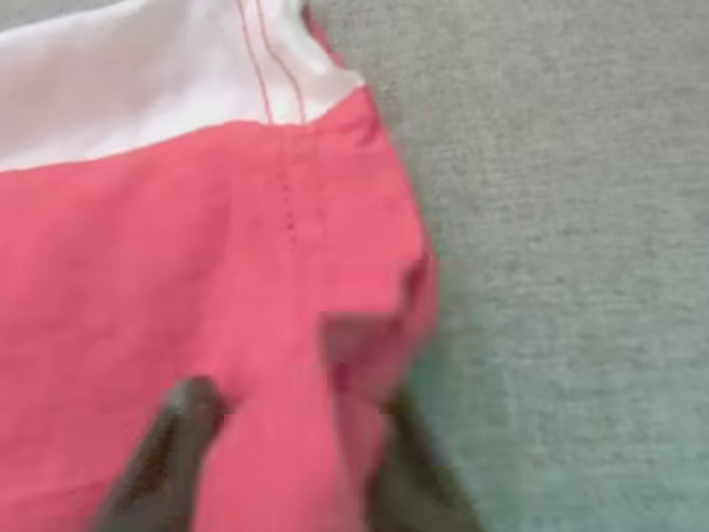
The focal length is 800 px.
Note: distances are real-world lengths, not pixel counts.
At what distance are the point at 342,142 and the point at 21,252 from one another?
0.172 ft

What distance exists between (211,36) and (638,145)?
0.07 metres

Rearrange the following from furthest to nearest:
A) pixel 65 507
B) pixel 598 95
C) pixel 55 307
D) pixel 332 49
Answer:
pixel 332 49 > pixel 598 95 > pixel 55 307 > pixel 65 507

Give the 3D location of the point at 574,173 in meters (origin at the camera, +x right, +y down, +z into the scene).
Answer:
(0.032, -0.014, 0.124)

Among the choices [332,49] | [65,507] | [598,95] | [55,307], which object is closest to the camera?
[65,507]

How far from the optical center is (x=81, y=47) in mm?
141

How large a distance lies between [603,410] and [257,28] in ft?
0.28

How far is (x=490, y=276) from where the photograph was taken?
0.11 meters

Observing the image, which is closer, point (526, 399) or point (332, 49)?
point (526, 399)

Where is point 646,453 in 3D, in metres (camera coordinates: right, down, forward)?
(0.034, 0.022, 0.094)

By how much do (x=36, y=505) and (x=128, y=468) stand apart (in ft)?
0.05

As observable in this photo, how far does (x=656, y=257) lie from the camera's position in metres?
0.11

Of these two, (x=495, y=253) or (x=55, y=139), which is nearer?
(x=495, y=253)

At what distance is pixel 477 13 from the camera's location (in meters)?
0.16

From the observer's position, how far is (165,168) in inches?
5.04

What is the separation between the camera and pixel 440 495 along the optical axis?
8.4 cm

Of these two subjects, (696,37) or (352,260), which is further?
(696,37)

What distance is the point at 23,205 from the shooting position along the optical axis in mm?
127

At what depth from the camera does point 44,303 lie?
0.371 ft

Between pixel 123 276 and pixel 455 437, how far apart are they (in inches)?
2.12

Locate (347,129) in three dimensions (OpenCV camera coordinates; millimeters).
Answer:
(-1, -21, 127)

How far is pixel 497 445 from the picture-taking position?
0.316 feet

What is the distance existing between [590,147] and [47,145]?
0.09 meters
